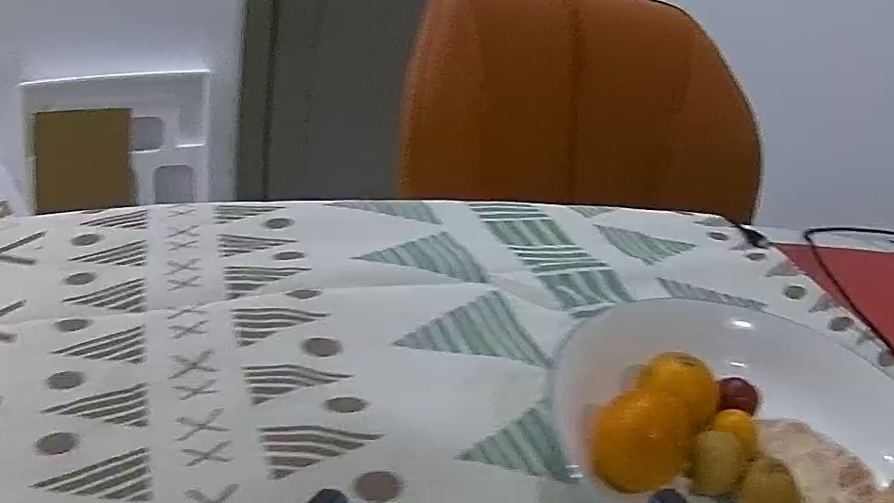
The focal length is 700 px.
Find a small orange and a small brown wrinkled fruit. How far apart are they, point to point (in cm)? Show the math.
Small orange: pixel (638, 440), depth ≈ 25.9 cm
Small brown wrinkled fruit: pixel (716, 453), depth ≈ 26.9 cm
Difference across the image ≈ 3.5 cm
Depth difference = 26.9 - 25.9 = 1.0 cm
Total distance = sqrt(difference across the image^2 + depth difference^2) = sqrt(3.5^2 + 1.0^2) = 3.6 cm
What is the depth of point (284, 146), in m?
1.567
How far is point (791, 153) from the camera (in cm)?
114.6
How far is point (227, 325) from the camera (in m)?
0.326
